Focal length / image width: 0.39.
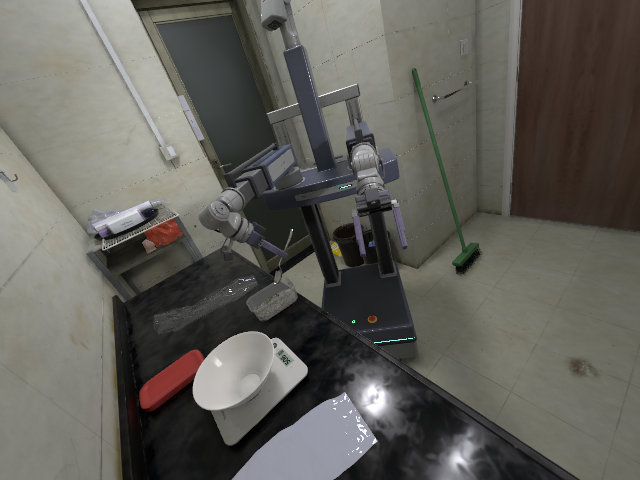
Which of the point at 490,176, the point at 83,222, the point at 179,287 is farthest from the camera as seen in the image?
the point at 490,176

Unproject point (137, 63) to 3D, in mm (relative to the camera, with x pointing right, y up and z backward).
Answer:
(-1043, 1009, -1518)

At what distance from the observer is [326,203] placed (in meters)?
2.452

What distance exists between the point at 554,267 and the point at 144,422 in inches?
84.12

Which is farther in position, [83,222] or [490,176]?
[490,176]

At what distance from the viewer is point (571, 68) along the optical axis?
1.546 m

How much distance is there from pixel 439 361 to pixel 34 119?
93.05 inches

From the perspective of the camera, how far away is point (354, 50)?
1465 millimetres

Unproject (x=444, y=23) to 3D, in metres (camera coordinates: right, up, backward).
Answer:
(0.733, 1.274, -1.564)

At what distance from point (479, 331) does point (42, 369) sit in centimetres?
166.9

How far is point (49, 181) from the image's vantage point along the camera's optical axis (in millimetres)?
1403

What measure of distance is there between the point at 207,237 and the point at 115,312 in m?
0.953

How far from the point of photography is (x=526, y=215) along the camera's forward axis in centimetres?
212.3

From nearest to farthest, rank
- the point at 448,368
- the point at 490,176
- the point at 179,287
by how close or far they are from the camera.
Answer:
1. the point at 179,287
2. the point at 448,368
3. the point at 490,176

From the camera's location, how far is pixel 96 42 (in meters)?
1.400

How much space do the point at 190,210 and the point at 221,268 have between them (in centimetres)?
82.6

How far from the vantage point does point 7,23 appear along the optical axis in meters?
1.213

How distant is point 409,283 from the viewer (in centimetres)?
187.8

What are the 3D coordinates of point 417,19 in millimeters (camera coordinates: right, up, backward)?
(521, 1178, -1419)

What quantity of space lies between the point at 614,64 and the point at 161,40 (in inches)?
102.50

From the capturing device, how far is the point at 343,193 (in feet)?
3.591

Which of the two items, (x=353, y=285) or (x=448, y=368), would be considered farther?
(x=353, y=285)

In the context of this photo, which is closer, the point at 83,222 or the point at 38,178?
the point at 38,178
